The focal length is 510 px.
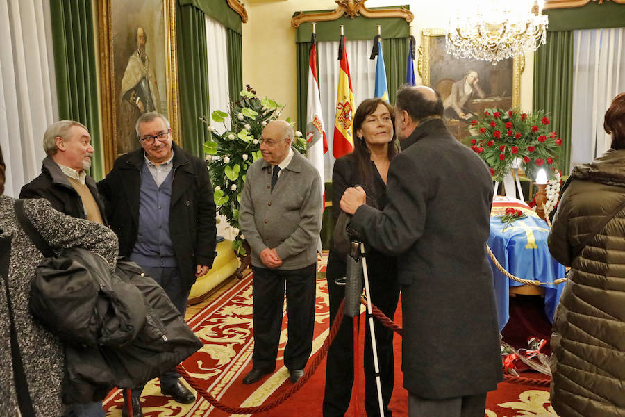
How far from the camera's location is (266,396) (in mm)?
3379

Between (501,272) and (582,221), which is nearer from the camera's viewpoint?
(582,221)

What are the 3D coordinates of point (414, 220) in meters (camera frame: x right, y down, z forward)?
(0.39, 0.05, 1.95)

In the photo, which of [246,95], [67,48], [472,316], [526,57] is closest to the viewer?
[472,316]

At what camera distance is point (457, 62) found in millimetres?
8352

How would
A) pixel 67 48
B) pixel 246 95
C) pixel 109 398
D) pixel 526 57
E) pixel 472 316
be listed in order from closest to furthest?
pixel 472 316, pixel 109 398, pixel 67 48, pixel 246 95, pixel 526 57

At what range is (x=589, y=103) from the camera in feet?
26.8

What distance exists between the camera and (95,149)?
4.71 m

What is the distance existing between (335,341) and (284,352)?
3.44 feet

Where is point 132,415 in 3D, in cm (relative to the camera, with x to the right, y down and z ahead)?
(-108, 125, 306)

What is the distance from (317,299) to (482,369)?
3.63 m

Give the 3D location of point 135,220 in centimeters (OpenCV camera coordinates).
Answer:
(-108, 7, 308)

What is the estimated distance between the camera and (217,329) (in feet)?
15.4

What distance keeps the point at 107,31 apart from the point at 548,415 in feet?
15.9

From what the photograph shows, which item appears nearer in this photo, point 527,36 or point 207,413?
point 207,413

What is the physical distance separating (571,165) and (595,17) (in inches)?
90.8

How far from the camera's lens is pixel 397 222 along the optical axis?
1974 mm

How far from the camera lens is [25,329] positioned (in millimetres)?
1592

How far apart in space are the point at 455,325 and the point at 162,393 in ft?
7.36

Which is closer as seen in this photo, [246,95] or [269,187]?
[269,187]

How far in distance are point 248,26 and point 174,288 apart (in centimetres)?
681

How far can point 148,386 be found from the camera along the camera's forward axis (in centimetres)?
355

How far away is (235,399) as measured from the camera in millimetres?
3342
